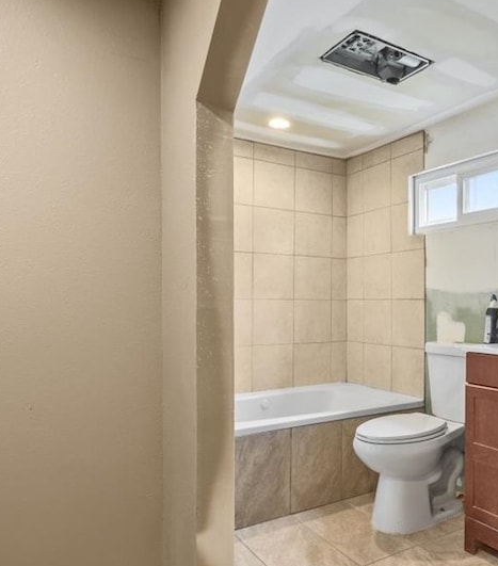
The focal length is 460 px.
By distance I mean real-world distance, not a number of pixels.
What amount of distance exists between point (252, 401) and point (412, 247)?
150 centimetres

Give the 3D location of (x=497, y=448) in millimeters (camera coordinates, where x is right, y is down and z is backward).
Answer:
(1066, 710, -1902)

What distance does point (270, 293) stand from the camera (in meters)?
3.34

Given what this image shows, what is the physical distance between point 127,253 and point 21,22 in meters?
0.78

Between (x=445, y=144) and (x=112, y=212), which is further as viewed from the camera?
(x=445, y=144)

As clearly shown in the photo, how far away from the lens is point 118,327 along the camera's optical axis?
1.64 meters

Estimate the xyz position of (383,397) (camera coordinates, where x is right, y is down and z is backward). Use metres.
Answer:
(0.93, 0.79, -3.12)

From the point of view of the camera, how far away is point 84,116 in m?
1.62

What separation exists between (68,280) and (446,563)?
1925 millimetres

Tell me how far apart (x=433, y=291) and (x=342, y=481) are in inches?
50.8

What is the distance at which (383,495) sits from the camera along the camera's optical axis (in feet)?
7.46

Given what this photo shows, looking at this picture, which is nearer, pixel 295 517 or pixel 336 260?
pixel 295 517

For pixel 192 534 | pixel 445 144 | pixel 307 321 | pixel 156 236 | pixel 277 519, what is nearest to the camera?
pixel 192 534

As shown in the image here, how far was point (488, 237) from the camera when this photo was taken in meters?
2.55

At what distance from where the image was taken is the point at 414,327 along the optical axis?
3.01 meters

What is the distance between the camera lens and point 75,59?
1.61 meters

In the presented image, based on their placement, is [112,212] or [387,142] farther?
[387,142]

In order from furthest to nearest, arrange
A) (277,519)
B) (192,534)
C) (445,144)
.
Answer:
(445,144)
(277,519)
(192,534)

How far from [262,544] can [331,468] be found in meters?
0.61

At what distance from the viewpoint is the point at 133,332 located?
1665mm

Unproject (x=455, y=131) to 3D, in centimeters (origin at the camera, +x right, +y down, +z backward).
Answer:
(127, -93, -278)

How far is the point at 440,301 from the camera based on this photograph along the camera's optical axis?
2.83 meters

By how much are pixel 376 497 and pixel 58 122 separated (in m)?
2.20
